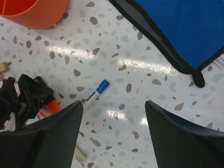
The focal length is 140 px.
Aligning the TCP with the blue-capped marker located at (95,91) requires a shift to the left.
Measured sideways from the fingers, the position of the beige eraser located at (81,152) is 8 centimetres to the left.
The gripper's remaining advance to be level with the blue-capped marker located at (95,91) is 11 centimetres.
